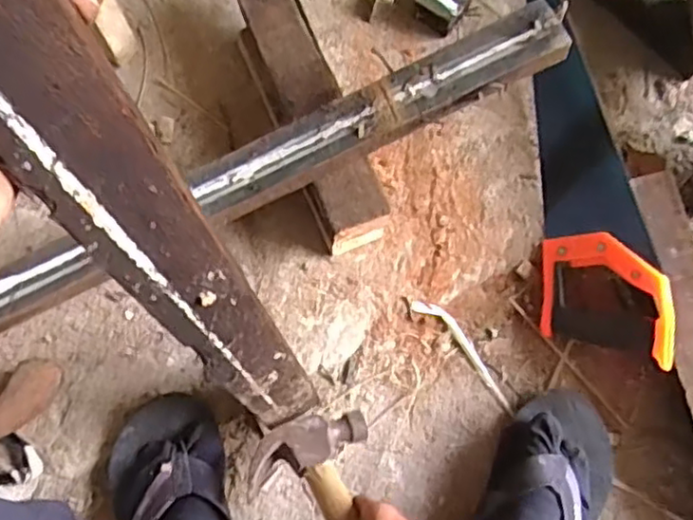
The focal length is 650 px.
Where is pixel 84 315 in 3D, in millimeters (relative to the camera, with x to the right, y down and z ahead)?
(-269, 57, 660)

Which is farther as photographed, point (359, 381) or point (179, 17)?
point (179, 17)

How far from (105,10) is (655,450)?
714mm

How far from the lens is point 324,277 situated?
2.210 ft

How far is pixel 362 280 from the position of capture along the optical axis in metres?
0.673

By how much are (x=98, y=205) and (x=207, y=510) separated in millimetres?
374

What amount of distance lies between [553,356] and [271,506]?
326mm

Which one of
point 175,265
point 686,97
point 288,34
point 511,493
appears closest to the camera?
point 175,265

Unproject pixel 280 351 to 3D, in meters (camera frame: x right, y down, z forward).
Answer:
(-0.053, 0.073, 0.517)

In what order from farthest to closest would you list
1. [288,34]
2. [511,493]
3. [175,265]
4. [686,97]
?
1. [686,97]
2. [288,34]
3. [511,493]
4. [175,265]

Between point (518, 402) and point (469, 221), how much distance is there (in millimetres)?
194

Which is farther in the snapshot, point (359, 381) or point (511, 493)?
point (359, 381)

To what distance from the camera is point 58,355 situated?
64.9 cm

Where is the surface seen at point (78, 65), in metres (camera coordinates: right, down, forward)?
(-0.102, -0.074, 0.246)

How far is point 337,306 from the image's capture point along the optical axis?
668 mm

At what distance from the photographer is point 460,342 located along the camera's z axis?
688mm

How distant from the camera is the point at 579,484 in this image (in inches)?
24.16

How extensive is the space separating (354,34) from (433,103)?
0.211 metres

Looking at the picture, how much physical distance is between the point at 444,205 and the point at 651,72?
0.278 meters

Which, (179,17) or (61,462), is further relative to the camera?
(179,17)

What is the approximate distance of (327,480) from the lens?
565 mm

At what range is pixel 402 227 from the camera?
2.256 feet

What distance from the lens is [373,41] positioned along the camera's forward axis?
0.743 meters
